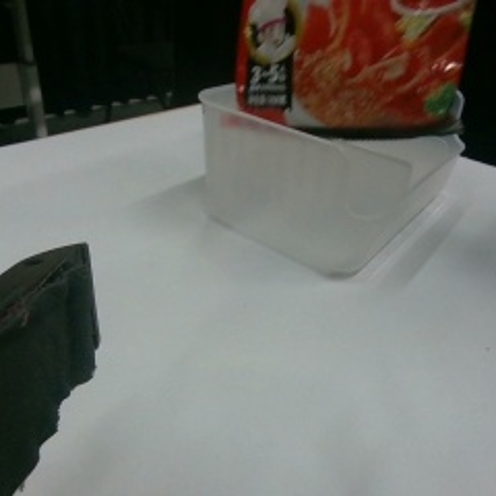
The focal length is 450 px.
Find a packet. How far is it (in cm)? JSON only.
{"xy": [348, 73], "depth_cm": 27.3}
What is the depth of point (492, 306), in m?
0.29
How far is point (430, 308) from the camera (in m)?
0.28
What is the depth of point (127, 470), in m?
0.18
